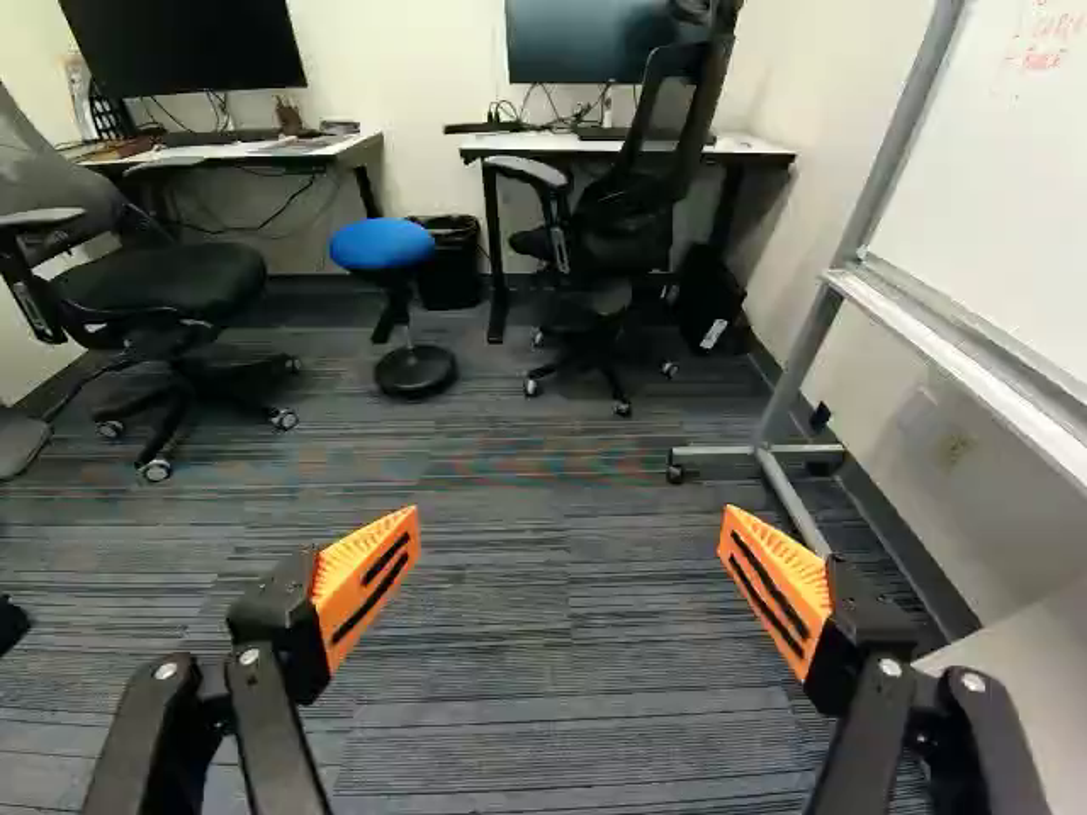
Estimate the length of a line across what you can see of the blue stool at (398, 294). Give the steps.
Physical size ≈ 61.4 cm
Opposite edges: (371, 219), (434, 392)
Apparent size = √((434 − 371)² + (392 − 219)²) = 184 px
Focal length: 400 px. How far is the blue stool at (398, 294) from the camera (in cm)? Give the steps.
Depth = focal length × physical size / apparent size = 400 × 61.4 / 184 = 133.5 cm
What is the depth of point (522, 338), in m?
1.960
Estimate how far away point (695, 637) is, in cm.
95.0
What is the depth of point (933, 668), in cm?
78.9
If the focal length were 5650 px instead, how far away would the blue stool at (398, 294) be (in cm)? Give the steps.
Depth = focal length × physical size / apparent size = 5650 × 61.4 / 184 = 1885.4 cm
